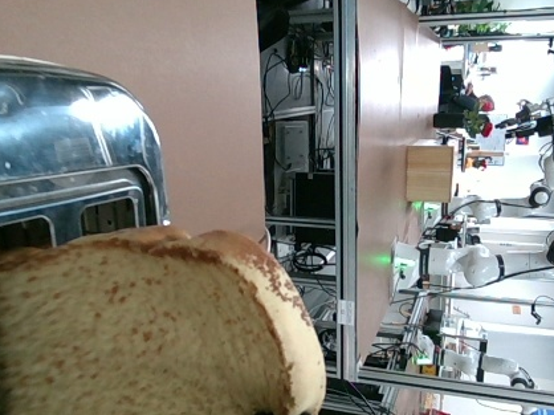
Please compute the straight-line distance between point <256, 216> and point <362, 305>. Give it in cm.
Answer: 89.6cm
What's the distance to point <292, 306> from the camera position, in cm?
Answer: 15.1cm
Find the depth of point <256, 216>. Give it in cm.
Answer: 79.9cm
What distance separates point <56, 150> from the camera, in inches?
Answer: 8.2in
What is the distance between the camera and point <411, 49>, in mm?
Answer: 2112mm
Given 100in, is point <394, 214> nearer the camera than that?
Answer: yes
